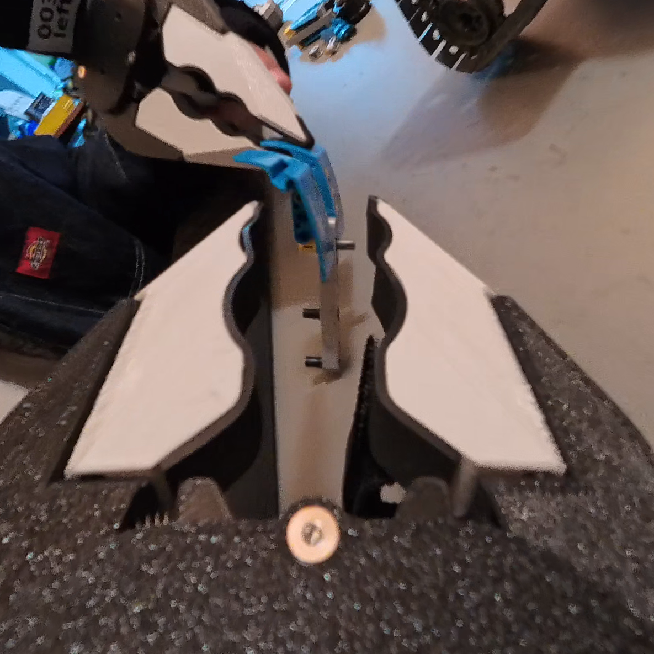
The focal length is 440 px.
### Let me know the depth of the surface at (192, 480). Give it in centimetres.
Around 6.4 cm.

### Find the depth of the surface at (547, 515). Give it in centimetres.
Around 6.3 cm.

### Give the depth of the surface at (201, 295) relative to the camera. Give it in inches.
Around 3.7 in.

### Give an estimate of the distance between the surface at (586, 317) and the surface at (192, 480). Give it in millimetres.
Around 137 mm.

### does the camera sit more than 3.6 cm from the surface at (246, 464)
Yes.

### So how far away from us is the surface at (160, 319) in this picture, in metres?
Around 0.088 m.

